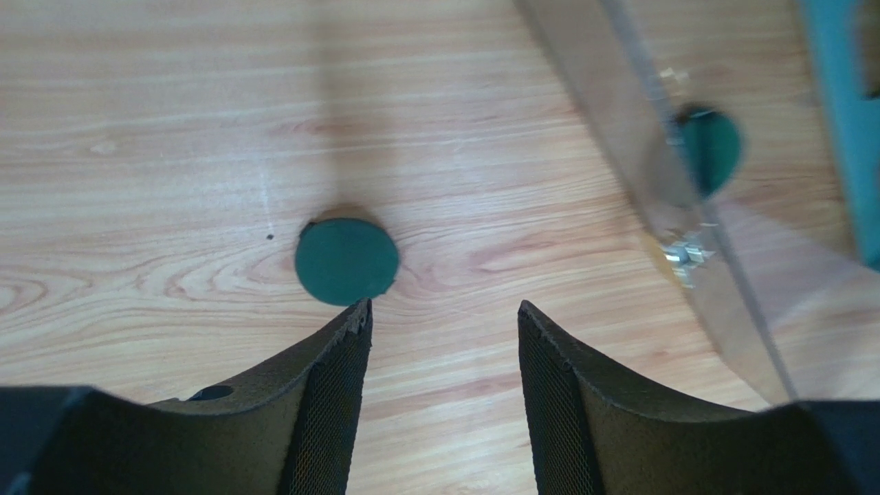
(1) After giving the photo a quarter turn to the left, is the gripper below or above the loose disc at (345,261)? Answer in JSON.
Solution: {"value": "above"}
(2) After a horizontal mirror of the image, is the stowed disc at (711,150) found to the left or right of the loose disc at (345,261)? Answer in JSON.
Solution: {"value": "left"}
